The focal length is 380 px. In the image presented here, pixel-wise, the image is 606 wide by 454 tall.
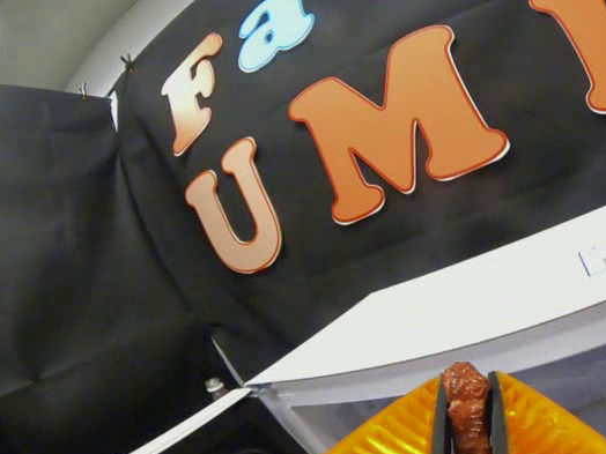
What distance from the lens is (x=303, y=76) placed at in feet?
2.316

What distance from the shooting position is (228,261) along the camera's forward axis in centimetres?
89.0

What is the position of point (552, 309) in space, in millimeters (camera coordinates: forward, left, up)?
(152, -122, -51)

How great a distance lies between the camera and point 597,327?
0.129m

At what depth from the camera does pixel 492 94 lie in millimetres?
501

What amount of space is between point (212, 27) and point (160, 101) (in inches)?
11.19

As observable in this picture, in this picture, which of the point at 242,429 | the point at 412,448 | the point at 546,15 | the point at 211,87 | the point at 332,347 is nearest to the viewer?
the point at 412,448

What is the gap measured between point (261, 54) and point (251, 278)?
0.571 m

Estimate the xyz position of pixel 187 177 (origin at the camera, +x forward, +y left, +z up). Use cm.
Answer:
(94.6, 31.7, 13.8)

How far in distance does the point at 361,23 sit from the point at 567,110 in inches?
17.10

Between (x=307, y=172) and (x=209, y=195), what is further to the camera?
(x=209, y=195)

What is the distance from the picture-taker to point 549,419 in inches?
3.07

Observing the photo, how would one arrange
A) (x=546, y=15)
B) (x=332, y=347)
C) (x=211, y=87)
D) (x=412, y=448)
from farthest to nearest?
1. (x=211, y=87)
2. (x=546, y=15)
3. (x=332, y=347)
4. (x=412, y=448)

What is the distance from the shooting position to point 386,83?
1.976 feet

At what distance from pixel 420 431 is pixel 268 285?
0.752 m

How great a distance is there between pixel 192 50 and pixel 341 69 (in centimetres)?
55.8

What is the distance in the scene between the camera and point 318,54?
0.681m

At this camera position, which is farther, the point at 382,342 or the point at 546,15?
the point at 546,15

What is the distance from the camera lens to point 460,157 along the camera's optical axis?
54.7 centimetres

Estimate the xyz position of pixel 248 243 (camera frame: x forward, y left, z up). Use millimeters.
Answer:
(841, 128, -41)

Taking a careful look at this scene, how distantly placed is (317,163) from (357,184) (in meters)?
0.099

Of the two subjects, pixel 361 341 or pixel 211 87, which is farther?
pixel 211 87

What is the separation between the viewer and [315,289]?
2.483 feet
